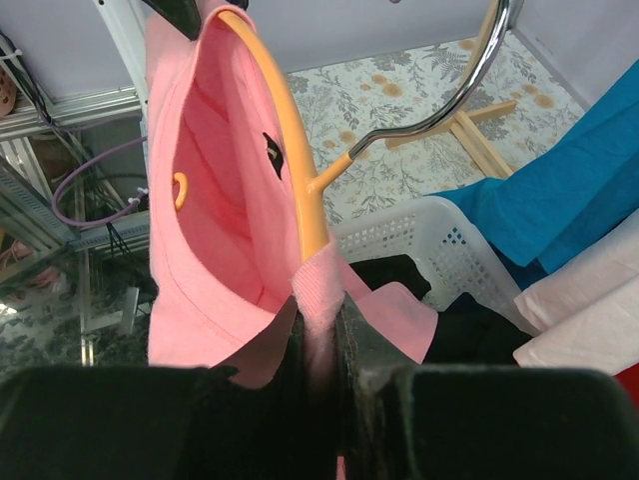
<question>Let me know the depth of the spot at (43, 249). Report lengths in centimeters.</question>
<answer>roughly 106.6 cm</answer>
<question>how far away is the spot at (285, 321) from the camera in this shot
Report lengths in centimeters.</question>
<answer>roughly 10.7 cm</answer>
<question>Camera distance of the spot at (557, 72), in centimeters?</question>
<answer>roughly 82.6 cm</answer>
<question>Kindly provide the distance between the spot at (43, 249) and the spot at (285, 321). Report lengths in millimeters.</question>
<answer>roughly 1225 mm</answer>
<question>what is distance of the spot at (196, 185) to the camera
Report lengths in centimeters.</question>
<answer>roughly 21.7 cm</answer>
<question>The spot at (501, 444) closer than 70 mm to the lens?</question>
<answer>yes</answer>
